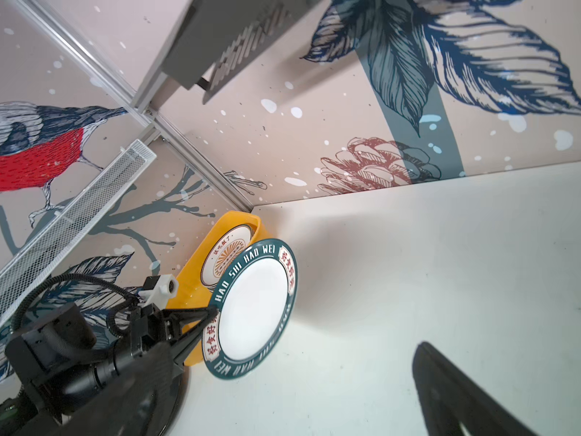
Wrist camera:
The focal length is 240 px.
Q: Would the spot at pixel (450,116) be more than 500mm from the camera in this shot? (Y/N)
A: N
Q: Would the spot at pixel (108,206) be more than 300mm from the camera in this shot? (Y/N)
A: Y
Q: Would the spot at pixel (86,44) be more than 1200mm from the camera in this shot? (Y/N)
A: N
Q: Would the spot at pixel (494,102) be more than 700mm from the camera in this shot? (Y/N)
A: N
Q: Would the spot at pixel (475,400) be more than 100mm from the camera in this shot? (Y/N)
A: N
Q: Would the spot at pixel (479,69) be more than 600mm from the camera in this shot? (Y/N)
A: N
